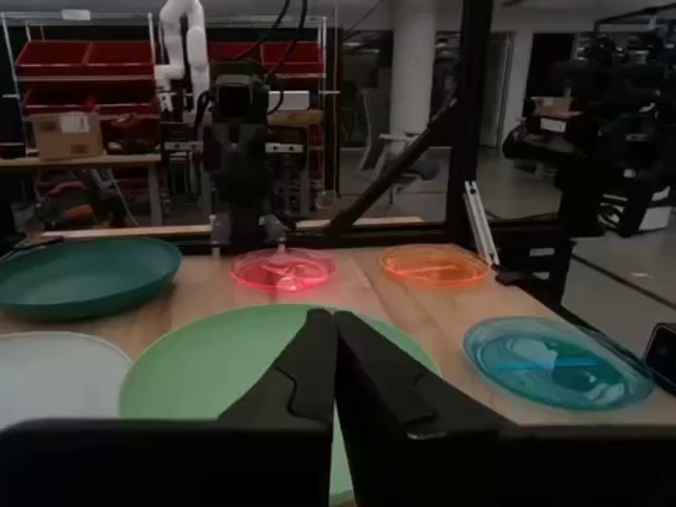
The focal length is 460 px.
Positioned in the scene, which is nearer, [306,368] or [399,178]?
[306,368]

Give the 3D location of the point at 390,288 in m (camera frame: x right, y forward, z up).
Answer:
(0.070, 0.624, -0.047)

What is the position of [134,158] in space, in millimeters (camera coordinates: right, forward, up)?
(-1252, 2709, 585)

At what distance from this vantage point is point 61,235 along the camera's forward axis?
2.541 ft

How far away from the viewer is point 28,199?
272.9 cm

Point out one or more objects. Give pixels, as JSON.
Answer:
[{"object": "light green plate", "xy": [254, 369]}]

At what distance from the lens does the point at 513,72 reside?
455.8 centimetres

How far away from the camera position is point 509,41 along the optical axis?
4480mm

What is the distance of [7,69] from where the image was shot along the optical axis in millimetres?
3298

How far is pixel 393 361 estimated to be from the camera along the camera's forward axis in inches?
3.10

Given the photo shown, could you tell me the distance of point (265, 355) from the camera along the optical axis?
0.430 m

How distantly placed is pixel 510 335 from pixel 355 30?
4.278m

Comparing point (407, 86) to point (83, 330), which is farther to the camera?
point (407, 86)

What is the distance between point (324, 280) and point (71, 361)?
33.0cm

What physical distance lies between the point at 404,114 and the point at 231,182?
3.919 m

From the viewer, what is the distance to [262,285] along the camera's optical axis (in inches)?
23.91

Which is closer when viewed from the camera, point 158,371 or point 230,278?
point 158,371

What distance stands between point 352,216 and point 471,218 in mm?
200
